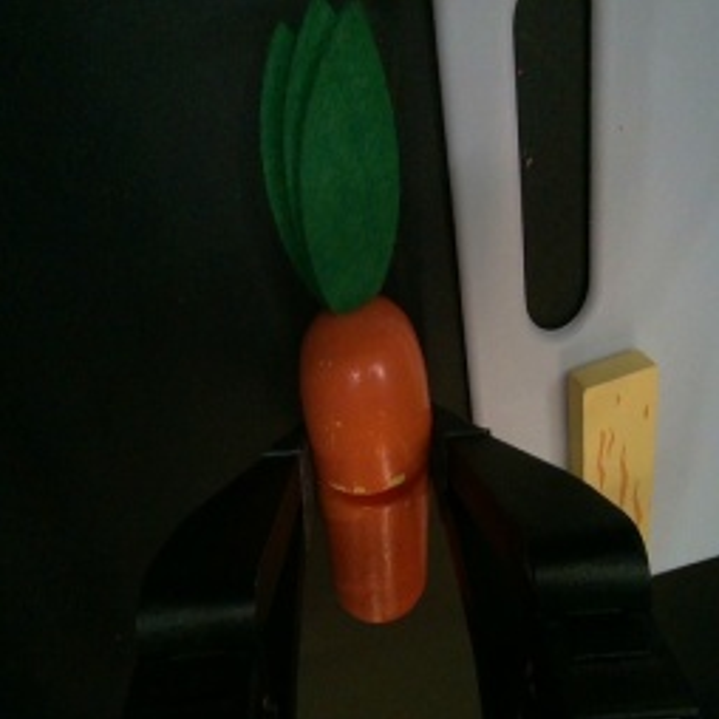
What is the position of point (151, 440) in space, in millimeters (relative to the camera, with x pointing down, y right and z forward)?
(21, -72, 153)

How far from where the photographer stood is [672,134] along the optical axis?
126 millimetres

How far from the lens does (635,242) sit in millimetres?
136

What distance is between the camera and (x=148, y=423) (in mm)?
151

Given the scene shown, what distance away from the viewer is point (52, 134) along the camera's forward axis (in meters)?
0.12

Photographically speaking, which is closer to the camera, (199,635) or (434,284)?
(199,635)

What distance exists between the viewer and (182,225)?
0.433ft

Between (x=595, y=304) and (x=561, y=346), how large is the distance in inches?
0.57

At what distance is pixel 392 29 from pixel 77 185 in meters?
0.10

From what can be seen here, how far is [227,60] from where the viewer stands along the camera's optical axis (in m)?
0.12

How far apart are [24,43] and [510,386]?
0.523 feet

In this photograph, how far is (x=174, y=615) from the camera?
69mm

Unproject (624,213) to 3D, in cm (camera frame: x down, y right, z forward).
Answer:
(-3.3, 8.0, 13.3)

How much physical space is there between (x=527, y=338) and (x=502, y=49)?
0.07 m

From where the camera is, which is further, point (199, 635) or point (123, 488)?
point (123, 488)

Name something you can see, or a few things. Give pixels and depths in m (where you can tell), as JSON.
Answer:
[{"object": "white cutting board", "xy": [627, 199], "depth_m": 0.132}, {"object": "carrot", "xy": [366, 465]}]

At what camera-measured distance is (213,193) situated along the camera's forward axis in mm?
129

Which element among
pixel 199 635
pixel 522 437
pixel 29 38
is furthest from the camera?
pixel 522 437
